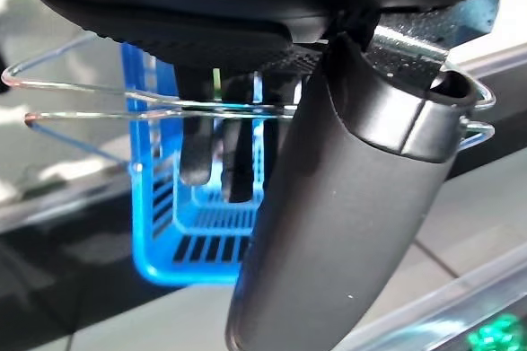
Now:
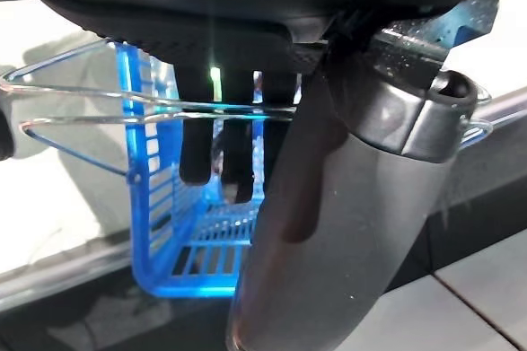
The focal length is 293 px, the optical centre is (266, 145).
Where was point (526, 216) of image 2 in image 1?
[464, 167]
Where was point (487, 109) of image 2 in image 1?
hidden
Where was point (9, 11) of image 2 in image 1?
out of view
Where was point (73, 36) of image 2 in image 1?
out of view
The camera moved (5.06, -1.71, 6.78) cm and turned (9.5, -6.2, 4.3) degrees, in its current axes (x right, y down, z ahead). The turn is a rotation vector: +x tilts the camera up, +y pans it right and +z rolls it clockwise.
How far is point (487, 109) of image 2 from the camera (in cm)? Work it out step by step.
In image 1: hidden, so can't triangulate
Estimated depth ≈ 68.3 cm
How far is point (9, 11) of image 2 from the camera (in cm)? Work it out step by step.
In image 1: out of view, so can't triangulate
Estimated depth ≈ 50.7 cm
